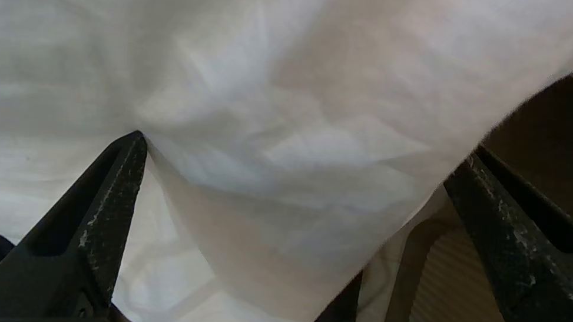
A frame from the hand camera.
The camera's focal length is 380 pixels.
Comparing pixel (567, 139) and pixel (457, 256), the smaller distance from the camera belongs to pixel (457, 256).
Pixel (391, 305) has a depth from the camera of 23.6 in.
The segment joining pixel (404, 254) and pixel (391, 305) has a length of 3.2 in.
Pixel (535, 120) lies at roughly 24.0 in from the camera.
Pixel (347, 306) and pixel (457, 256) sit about 8.2 in from each other.
